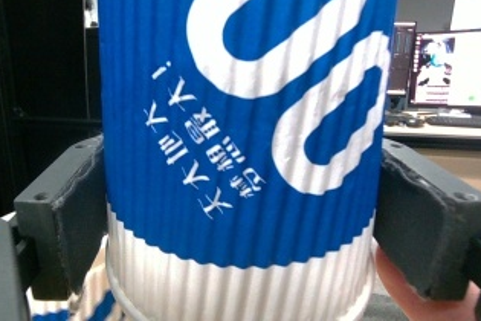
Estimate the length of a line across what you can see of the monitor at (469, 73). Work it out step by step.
Real span: about 36.0 cm
Edge pixels: (467, 31), (472, 111)
Apparent span = sqrt((472 - 467)^2 + (111 - 31)^2) = 80 px
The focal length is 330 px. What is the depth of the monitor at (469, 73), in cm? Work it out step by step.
Distance from the camera = focal length * real span / apparent span = 330 * 36.0 / 80 = 148.5 cm
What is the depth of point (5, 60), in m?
1.23
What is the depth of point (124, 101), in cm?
6.3
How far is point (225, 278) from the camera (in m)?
0.06
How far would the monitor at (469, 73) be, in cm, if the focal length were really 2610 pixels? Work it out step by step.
Distance from the camera = focal length * real span / apparent span = 2610 * 36.0 / 80 = 1174.5 cm
